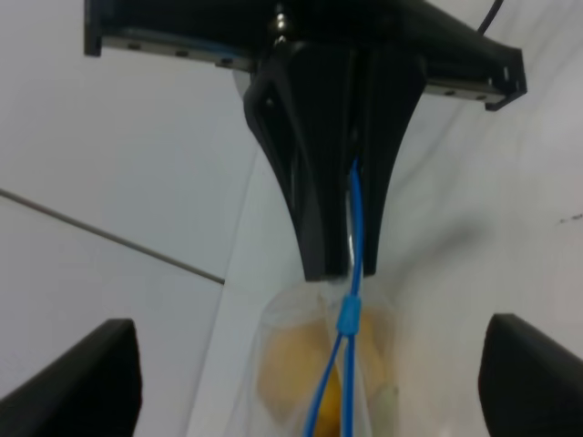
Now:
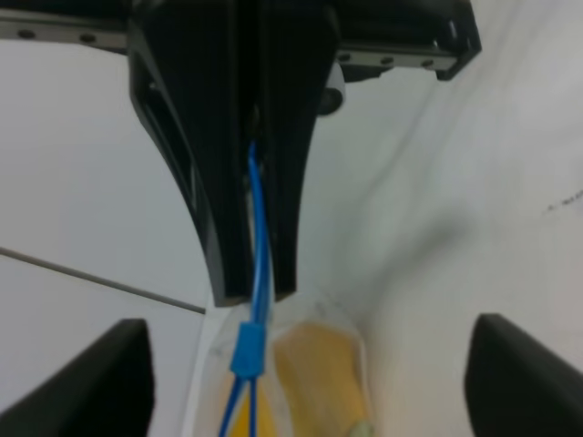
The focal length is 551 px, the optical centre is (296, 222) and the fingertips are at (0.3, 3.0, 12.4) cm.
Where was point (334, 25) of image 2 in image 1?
[423, 69]
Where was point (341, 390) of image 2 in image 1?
[372, 357]
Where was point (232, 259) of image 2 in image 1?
[331, 245]
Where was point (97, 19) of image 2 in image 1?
[235, 47]
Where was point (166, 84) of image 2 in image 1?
[293, 107]
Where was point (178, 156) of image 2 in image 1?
[283, 160]
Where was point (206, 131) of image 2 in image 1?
[321, 147]
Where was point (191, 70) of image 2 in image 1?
[314, 98]
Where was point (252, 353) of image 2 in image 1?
[353, 317]
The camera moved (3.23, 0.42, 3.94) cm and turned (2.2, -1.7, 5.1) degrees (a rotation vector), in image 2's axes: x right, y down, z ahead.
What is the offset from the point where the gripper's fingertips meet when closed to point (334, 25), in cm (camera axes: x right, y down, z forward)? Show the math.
Same point in image 1: (423, 69)
Lens distortion: small
Without the rotation = (423, 69) rotated by (-2.2, 1.7, -5.1) degrees = (426, 79)
Disparity in x = 426 - 334 = 92 px
Pixels from centre = 426 - 296 = 130 px
Depth = (focal length * move right - pixels from centre * move ahead) / disparity = (551 * 3.23 - 130 * 3.94) / 92 = (1779.73 - 512.2) / 92 = 1267.53 / 92 = 13.8 cm
Right of the camera = (x - centre x) * depth / focal length = (334 - 296) * 13.8 / 551 = 1.0 cm
Down from the camera = (y - centre y) * depth / focal length = (25 - 222) * 13.8 / 551 = -4.9 cm
Offset = (right, down, depth) - fingertips = (1.0, -4.9, 13.8) - (0.3, 3.0, 12.4) = (0.7, -7.9, 1.4) cm
Between the fingers? no
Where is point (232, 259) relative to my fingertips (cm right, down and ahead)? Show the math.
Same point in image 1: (331, 245)
Lens distortion: small
Without the rotation = (331, 245) rotated by (-2.2, 1.7, -5.1) degrees = (350, 262)
Disparity in x = 350 - 232 = 118 px
Pixels from centre = 350 - 296 = 54 px
Depth = (focal length * move right - pixels from centre * move ahead) / disparity = (551 * 3.23 - 54 * 3.94) / 118 = (1779.73 - 212.76) / 118 = 1566.97 / 118 = 13.3 cm
Right of the camera = (x - centre x) * depth / focal length = (232 - 296) * 13.3 / 551 = -1.5 cm
Down from the camera = (y - centre y) * depth / focal length = (259 - 222) * 13.3 / 551 = 0.9 cm
Offset = (right, down, depth) - fingertips = (-1.5, 0.9, 13.3) - (0.3, 3.0, 12.4) = (-1.8, -2.1, 0.9) cm
Between the fingers? no
